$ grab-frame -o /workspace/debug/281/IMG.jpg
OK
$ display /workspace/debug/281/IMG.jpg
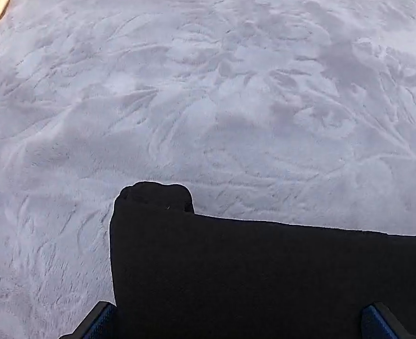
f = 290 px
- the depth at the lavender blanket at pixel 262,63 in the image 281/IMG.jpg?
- 0.196 m
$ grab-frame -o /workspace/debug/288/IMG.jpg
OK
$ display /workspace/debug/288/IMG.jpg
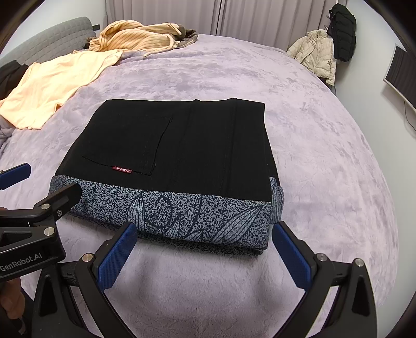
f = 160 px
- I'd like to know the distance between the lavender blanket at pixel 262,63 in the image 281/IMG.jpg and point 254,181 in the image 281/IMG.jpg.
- 0.089 m
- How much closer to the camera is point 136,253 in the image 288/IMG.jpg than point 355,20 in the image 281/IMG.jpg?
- 0.079 m
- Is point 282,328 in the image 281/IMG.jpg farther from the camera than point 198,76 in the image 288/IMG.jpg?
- nope
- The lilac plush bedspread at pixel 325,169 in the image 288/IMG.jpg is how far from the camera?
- 0.217 m
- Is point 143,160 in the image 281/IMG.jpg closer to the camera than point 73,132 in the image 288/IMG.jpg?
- yep
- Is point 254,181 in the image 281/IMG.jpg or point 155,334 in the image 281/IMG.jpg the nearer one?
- point 155,334 in the image 281/IMG.jpg
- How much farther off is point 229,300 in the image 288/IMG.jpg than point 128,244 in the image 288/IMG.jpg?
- 0.030 m
